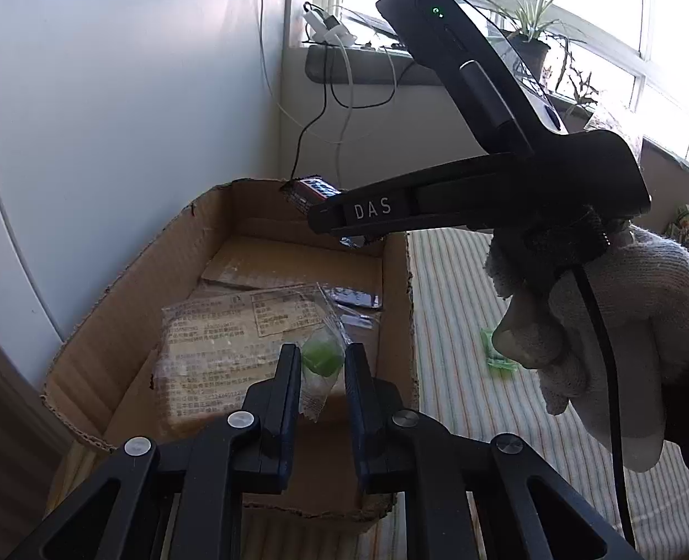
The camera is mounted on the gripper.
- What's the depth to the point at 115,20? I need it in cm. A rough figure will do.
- 13 centimetres.
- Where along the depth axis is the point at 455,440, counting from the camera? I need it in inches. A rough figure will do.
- 3 inches.
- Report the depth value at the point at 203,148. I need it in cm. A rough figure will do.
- 32 centimetres.
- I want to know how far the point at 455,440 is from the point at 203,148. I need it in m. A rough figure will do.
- 0.35 metres.
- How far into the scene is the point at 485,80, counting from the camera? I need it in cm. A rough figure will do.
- 9 centimetres.
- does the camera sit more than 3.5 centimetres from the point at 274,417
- Yes.
